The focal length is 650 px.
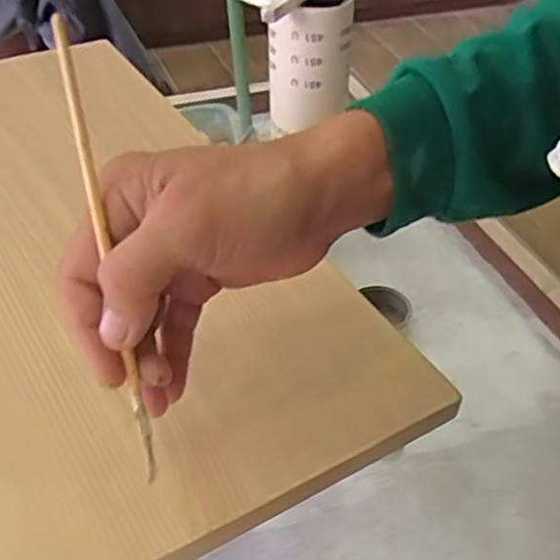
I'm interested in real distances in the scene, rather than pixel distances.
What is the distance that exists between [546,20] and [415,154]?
0.086 m

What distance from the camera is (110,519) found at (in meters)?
0.290

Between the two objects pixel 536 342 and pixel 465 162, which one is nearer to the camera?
pixel 465 162

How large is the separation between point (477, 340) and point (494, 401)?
0.390 feet

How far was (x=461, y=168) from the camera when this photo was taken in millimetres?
303

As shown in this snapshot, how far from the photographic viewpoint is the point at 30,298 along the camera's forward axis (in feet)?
1.347

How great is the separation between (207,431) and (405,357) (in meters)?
0.121

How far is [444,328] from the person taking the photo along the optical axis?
91.3 cm

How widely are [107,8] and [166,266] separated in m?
1.768

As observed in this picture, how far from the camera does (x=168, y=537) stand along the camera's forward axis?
0.282m

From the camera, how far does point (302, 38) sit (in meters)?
0.921

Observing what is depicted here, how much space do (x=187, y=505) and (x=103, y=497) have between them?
4.0 cm

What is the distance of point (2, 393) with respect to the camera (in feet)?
1.154

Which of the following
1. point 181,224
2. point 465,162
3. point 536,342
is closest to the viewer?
point 181,224

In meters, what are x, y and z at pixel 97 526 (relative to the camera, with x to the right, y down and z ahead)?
(-0.085, 0.115, 0.287)

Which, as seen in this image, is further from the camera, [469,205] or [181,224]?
[469,205]

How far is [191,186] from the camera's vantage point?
248 mm

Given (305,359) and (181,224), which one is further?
(305,359)

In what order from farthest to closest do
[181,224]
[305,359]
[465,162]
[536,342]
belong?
[536,342] → [305,359] → [465,162] → [181,224]

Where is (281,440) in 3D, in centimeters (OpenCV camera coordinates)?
(0.1, 8.5, 32.7)

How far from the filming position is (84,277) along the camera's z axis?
26.4 cm

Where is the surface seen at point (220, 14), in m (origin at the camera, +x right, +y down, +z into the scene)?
(-0.193, -0.872, 2.494)
